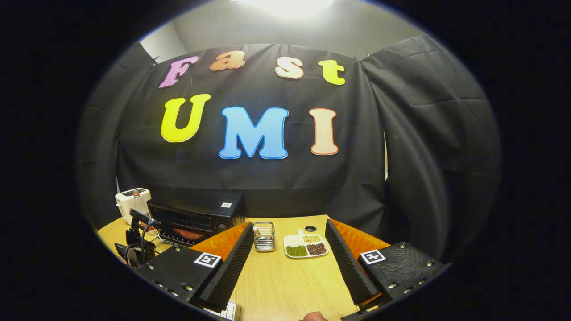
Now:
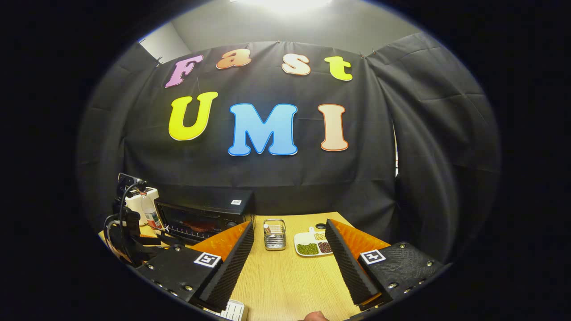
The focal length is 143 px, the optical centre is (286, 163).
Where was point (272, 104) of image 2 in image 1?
[264, 108]
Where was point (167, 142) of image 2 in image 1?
[159, 143]
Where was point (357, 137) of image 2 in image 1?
[348, 141]
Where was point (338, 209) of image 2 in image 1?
[328, 212]
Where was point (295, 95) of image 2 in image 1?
[287, 98]
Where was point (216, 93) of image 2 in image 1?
[208, 96]
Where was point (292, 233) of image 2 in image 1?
[281, 236]
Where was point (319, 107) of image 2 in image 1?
[310, 111]
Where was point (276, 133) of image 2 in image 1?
[267, 137]
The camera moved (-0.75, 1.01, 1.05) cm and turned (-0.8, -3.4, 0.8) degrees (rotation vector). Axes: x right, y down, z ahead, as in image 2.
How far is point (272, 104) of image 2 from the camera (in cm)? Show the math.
Same point in image 1: (264, 108)
Lens distortion: too large to triangulate
Depth ≈ 68.8 cm
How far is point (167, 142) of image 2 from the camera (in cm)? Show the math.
Same point in image 1: (159, 143)
Lens distortion: too large to triangulate
Depth ≈ 60.7 cm
